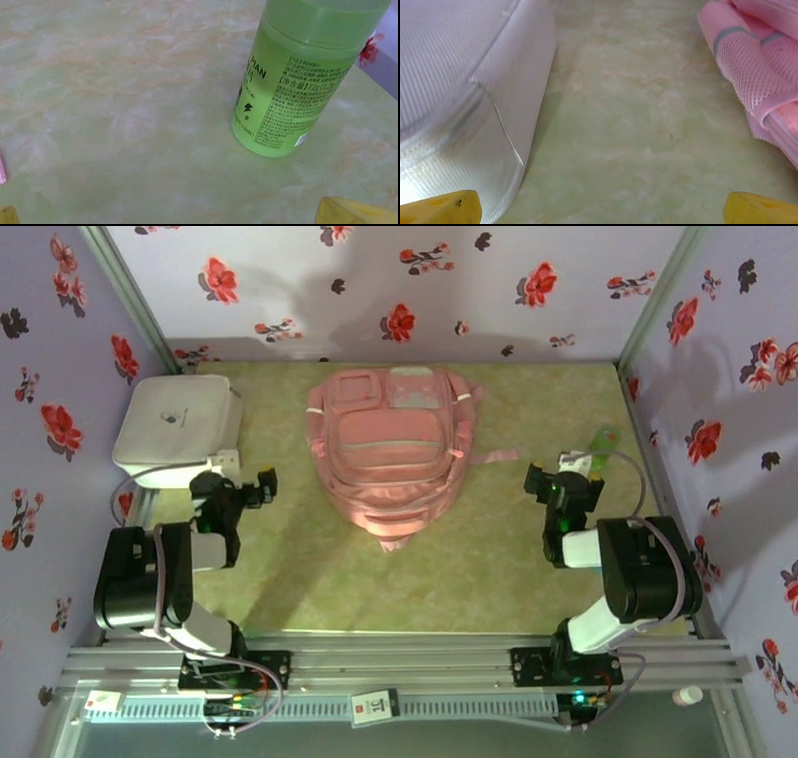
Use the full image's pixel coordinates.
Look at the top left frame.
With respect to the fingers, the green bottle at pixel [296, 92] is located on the right.
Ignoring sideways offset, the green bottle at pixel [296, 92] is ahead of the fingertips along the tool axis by 0.069 metres.
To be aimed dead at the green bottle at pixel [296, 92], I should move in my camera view up.
